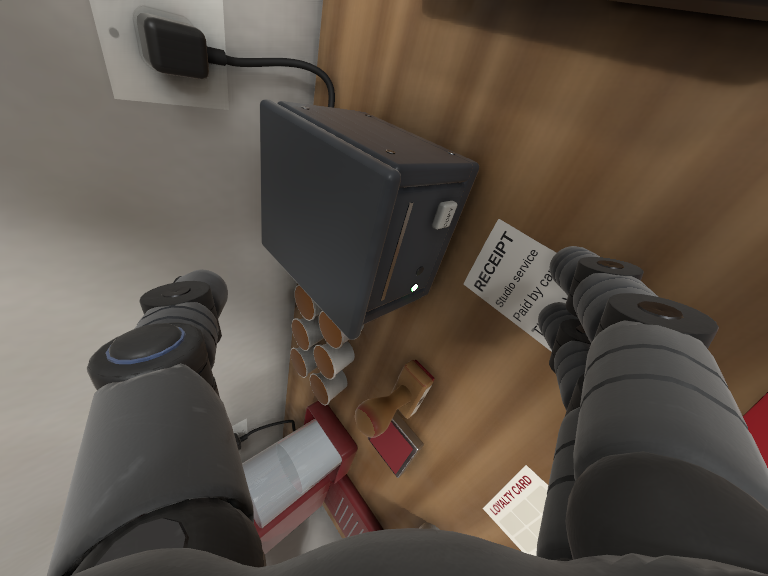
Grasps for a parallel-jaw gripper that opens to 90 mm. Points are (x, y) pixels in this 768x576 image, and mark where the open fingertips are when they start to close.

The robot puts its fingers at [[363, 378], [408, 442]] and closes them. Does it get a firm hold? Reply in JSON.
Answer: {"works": true}

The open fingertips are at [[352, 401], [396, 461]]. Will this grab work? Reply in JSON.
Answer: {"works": false, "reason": "misses"}

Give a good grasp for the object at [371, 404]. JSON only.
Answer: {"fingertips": [[367, 389], [404, 432]]}

